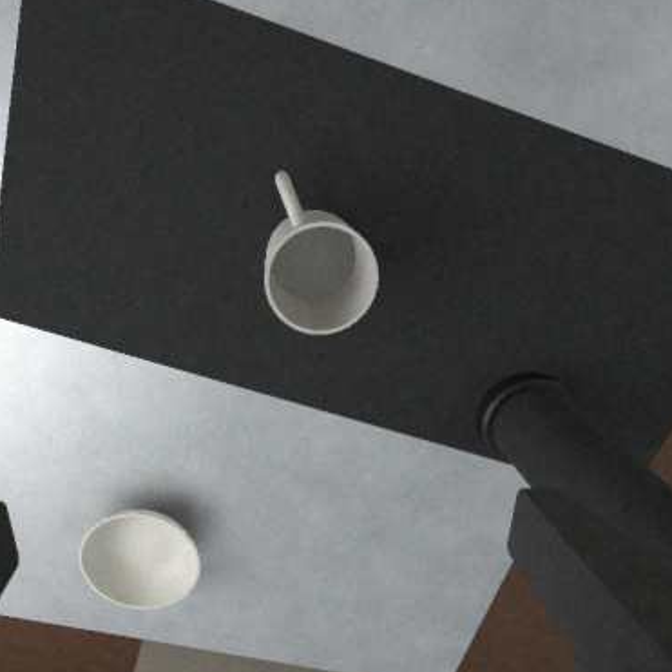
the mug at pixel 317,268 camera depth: 44.8 cm
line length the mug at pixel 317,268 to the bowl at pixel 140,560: 37.0 cm
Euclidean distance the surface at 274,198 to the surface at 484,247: 18.4 cm
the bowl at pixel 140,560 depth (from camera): 52.5 cm
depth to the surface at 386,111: 42.0 cm
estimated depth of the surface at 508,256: 46.9 cm
